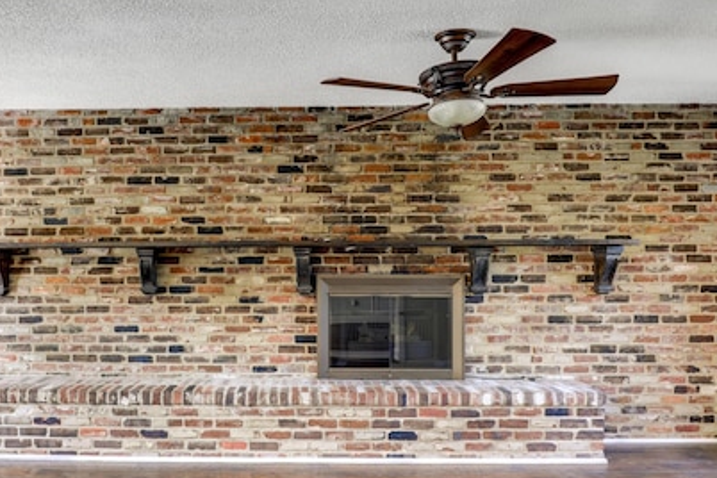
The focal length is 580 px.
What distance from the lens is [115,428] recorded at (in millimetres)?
3459

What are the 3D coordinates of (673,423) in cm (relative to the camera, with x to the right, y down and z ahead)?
(209, 126, 425)

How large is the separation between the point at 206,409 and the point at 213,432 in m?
0.15

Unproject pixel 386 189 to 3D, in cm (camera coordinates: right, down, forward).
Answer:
(17, -34, 414)

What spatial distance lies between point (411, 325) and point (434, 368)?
0.33m

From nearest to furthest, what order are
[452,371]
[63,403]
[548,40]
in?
[548,40] → [63,403] → [452,371]

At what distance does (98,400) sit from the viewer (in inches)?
135

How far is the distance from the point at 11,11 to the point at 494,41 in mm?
2155

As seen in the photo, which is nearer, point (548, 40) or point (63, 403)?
point (548, 40)

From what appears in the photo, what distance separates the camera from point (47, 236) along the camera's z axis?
389cm

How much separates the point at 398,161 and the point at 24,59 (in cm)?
241

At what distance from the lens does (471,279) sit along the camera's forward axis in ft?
13.5

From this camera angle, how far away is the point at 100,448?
11.3 ft

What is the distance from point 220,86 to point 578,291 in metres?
2.76

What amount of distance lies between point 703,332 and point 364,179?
8.25 feet

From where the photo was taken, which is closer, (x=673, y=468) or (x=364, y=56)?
(x=364, y=56)

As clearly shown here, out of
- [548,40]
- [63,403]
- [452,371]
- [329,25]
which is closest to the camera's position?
[548,40]

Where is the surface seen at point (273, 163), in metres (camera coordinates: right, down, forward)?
(-0.60, -0.53, 4.06)

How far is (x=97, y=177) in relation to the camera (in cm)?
394

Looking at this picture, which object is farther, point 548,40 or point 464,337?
point 464,337

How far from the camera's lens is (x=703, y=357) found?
14.1 ft

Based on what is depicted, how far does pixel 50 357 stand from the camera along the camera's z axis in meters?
3.82

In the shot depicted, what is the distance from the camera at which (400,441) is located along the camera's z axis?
364 centimetres
